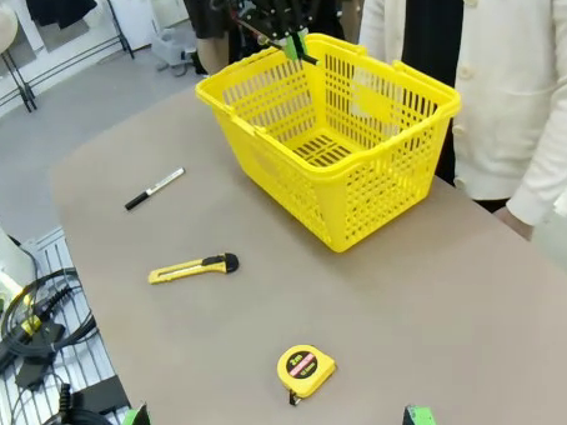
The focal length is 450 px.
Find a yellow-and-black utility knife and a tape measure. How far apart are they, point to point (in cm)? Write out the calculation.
Yellow-and-black utility knife: pixel (224, 264), depth: about 67.6 cm
Tape measure: pixel (304, 365), depth: about 53.5 cm
Gap in the image plane: about 16.6 cm
Depth gap = 67.6 - 53.5 = 14.1 cm
Total distance = sqrt(gap in the image plane^2 + depth gap^2) = sqrt(16.6^2 + 14.1^2) = 21.8 cm
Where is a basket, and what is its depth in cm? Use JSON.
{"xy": [340, 136], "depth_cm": 81.6}
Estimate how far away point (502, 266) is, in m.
0.584
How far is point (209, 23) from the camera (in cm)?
211.1
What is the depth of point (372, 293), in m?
0.605
